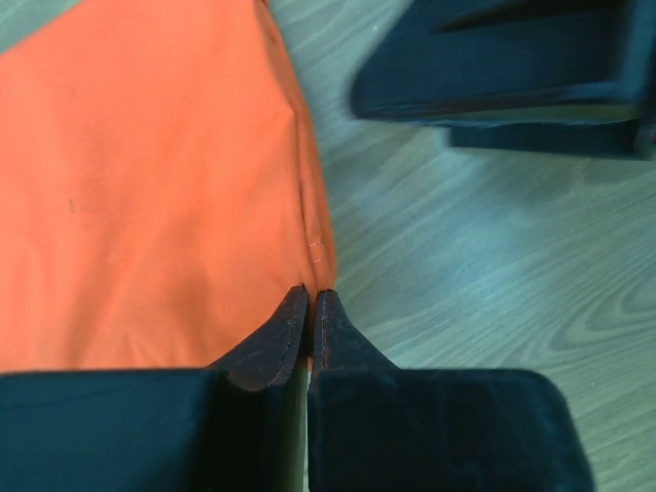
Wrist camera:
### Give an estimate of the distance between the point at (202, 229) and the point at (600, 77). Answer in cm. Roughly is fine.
Roughly 17 centimetres.

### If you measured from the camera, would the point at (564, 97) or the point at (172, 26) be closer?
The point at (564, 97) is in front.

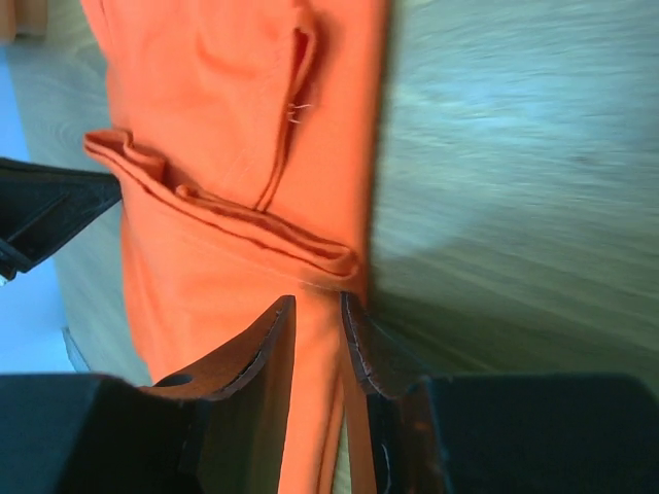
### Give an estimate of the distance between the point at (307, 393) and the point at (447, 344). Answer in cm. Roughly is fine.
Roughly 7 centimetres.

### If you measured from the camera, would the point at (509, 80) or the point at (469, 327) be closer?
The point at (509, 80) is in front.

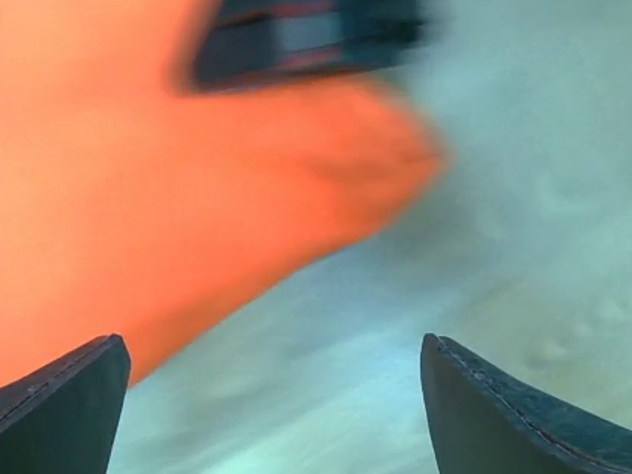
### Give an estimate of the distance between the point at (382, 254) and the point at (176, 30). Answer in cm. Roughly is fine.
Roughly 14 centimetres.

